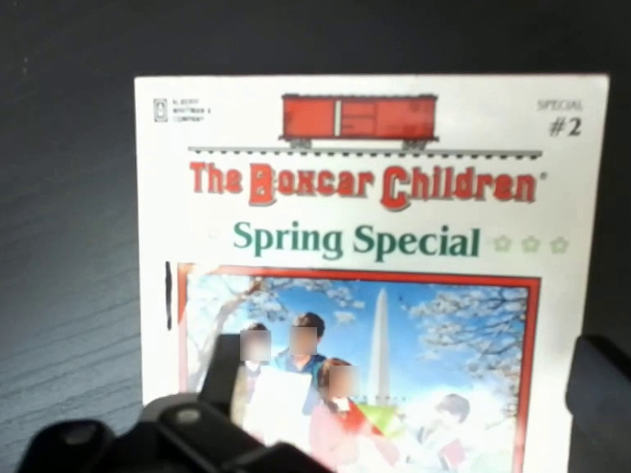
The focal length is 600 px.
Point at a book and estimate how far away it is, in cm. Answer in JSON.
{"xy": [366, 204], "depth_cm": 18.5}
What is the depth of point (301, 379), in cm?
20.0
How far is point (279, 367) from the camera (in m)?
0.200
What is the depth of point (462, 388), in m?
0.192
